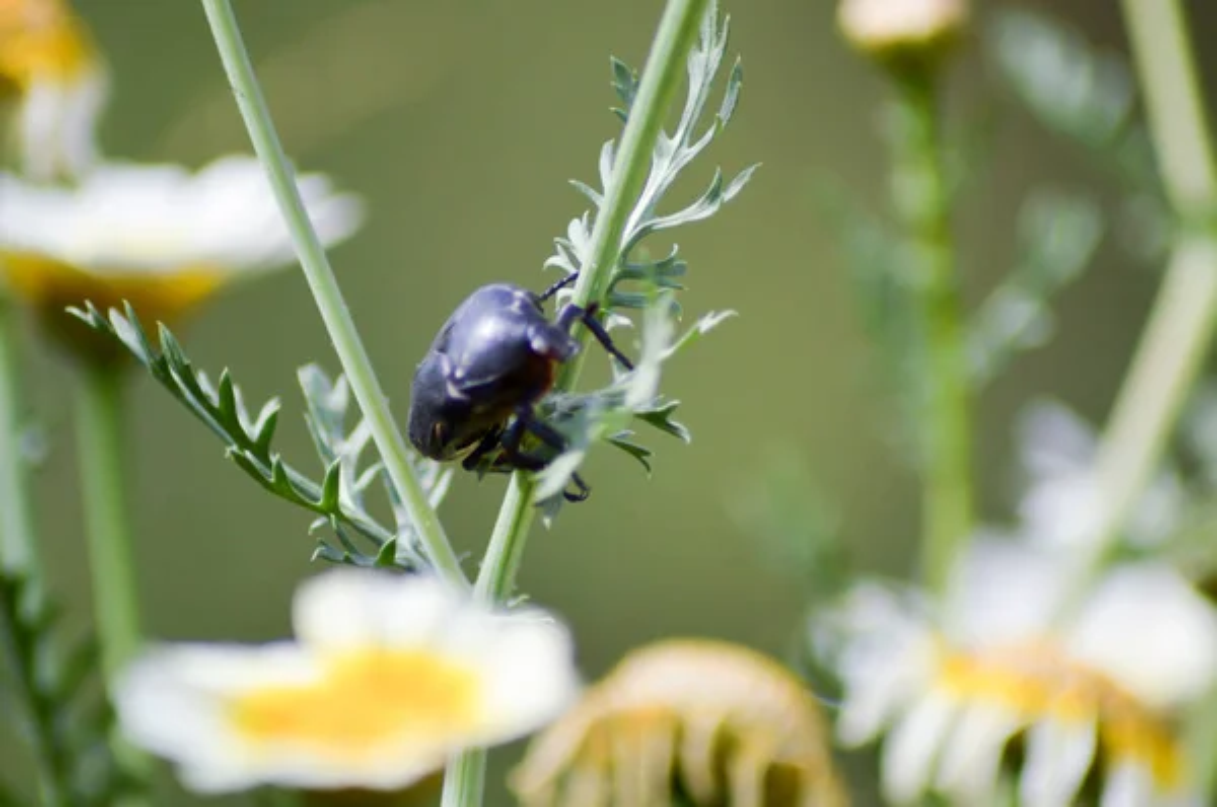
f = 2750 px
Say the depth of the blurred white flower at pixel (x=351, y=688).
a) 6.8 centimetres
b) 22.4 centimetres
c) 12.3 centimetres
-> b
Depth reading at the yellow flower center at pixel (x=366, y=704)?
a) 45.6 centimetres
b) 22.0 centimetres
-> b
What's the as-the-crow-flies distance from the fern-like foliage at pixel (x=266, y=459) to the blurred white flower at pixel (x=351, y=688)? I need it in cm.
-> 2.1 centimetres
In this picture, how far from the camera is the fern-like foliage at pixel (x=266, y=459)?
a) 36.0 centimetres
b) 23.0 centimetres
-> b
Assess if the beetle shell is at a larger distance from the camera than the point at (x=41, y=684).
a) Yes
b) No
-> b
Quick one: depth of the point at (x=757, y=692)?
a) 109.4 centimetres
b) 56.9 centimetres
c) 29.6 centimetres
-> c
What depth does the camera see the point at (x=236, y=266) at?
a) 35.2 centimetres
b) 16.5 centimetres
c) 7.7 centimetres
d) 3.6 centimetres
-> a
